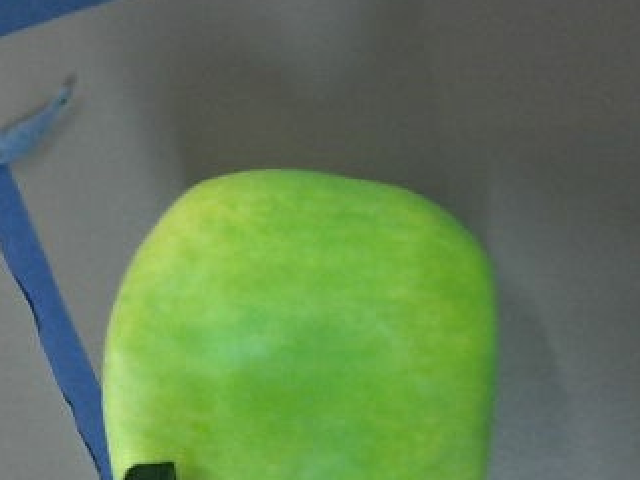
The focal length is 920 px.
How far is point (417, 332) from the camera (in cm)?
15.4
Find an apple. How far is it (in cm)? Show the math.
Pixel: (300, 354)
Endpoints: (104, 388), (494, 388)
Apparent span = 494 - 104 = 390 px
Real span ~ 6.9 cm
Distance from the camera = focal length * real span / apparent span = 920 * 6.9 / 390 = 16.3 cm
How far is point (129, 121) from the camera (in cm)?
21.2
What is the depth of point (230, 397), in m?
0.15
